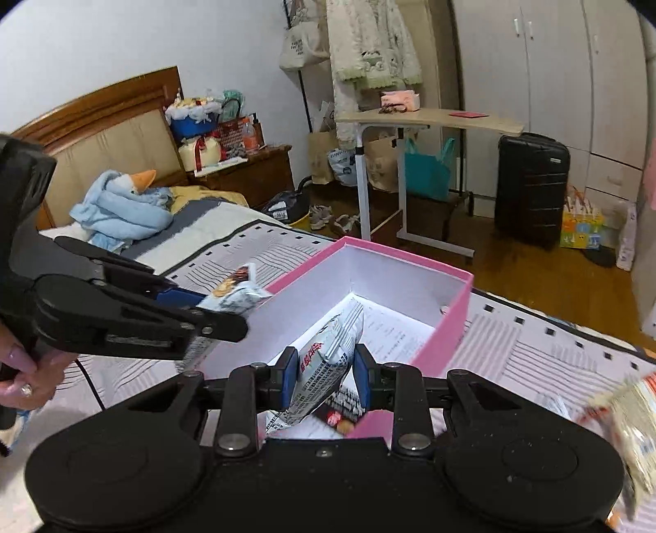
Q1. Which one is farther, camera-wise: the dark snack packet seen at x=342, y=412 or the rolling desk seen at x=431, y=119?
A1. The rolling desk, I'd say.

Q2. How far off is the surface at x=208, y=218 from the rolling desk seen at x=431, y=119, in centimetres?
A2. Straight line: 75.0 cm.

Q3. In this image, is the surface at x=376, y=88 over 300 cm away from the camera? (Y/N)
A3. N

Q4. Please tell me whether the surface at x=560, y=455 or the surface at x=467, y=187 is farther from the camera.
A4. the surface at x=467, y=187

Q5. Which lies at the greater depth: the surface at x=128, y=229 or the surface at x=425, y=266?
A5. The surface at x=128, y=229 is deeper.

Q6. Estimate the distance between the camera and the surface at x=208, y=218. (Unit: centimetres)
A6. About 91.8 cm from the camera.

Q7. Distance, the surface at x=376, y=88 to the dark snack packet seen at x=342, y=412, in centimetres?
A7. That's roughly 144.2 cm.

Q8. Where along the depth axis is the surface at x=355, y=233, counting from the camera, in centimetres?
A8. It's about 155.5 cm away.

